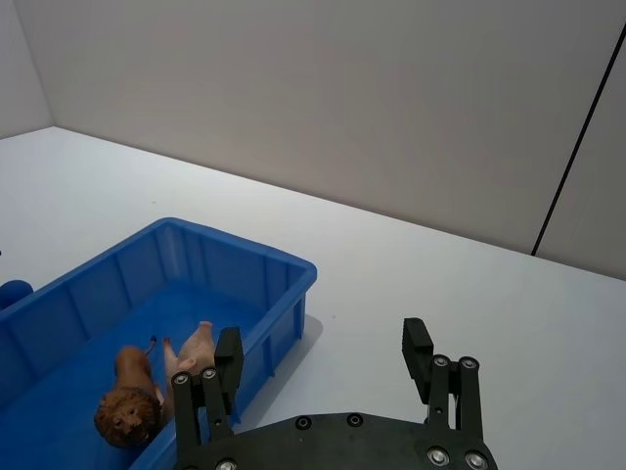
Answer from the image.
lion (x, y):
x=128, y=412
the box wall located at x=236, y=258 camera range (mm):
364
